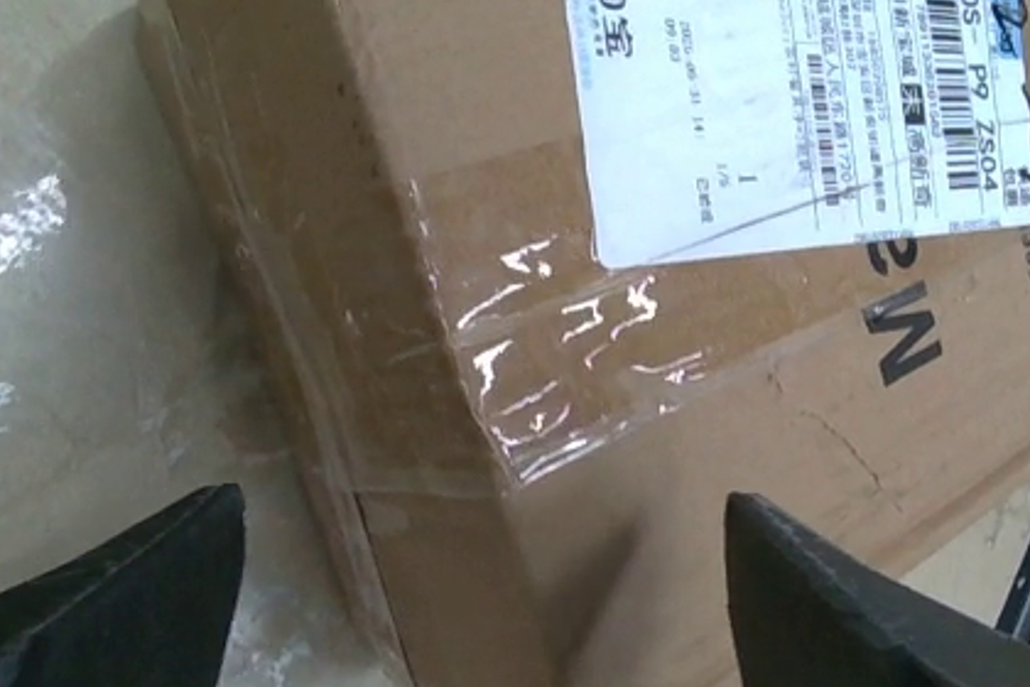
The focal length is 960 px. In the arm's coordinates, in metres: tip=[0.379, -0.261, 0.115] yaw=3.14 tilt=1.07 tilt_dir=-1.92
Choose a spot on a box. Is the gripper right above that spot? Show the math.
Box: pixel (530, 420)
Going straight down, the gripper lands at: (442, 509)
Offset right in the image ~ 0.008 m
Offset up in the image ~ 0.015 m
Image right, in the arm's axes = (cos(yaw), sin(yaw)) = (cos(3.14), sin(3.14)) = (-1.000, 0.002)
Image up, in the arm's axes = (-sin(yaw), cos(yaw)) = (-0.002, -1.000)
Move = offset right * image right + offset up * image up = 0.008 * (-1.000, 0.002) + 0.015 * (-0.002, -1.000) = (-0.008, -0.015) m
New position = tip + move = (0.379, -0.261) + (-0.008, -0.015) = (0.371, -0.276) m
Length of the move = sqrt((-0.008)**2 + (-0.015)**2) = 0.017 m
Lined up (within 0.02 m)? 0.017 < 0.02, so yes
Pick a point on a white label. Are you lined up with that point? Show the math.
White label: pixel (798, 45)
Going straight down, the gripper lands at: (442, 509)
Offset right in the image ~ 0.067 m
Offset up in the image ~ 0.091 m
Image right, in the arm's axes = (cos(yaw), sin(yaw)) = (cos(3.14), sin(3.14)) = (-1.000, 0.002)
Image up, in the arm's axes = (-sin(yaw), cos(yaw)) = (-0.002, -1.000)
Move = offset right * image right + offset up * image up = 0.067 * (-1.000, 0.002) + 0.091 * (-0.002, -1.000) = (-0.067, -0.091) m
New position = tip + move = (0.379, -0.261) + (-0.067, -0.091) = (0.312, -0.352) m
Length of the move = sqrt((-0.067)**2 + (-0.091)**2) = 0.113 m
Lined up (within 0.02 m)? 0.113 >= 0.02, so no
